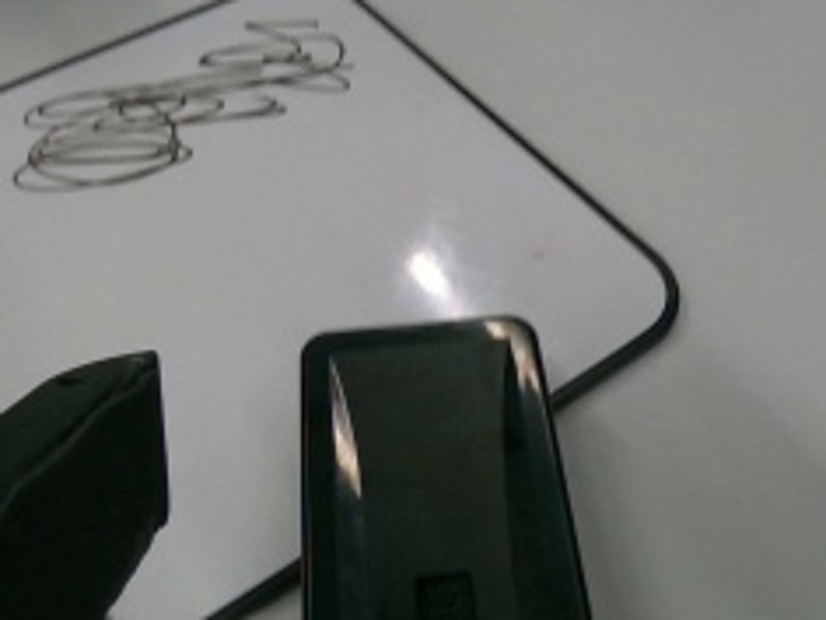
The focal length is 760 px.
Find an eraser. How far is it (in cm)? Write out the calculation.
Location: (446, 544)
Edge pixels: (303, 538), (572, 529)
Size in pixels = sqrt((572 - 303)^2 + (538 - 529)^2) = 269 px
Real size ≈ 4.8 cm
Depth = focal length * real size / size in pixels = 760 * 4.8 / 269 = 13.6 cm
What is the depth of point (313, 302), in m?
0.20
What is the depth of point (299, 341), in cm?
19.4
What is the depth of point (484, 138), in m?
0.23
